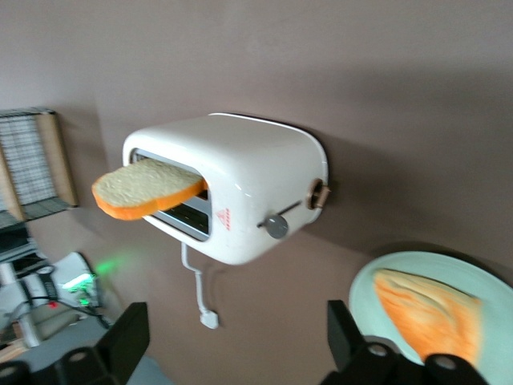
how much do we translate the arm in the plane perpendicular to the gripper's axis to target the button located at column 276, row 226
In mm, please.
The offset is 25 mm to the right and 5 mm up.
The toaster located at column 240, row 184: nearer than 310 mm to the end effector's fingertips?
Yes
gripper pushed 200 mm where it points... still short of the button located at column 276, row 226?
No
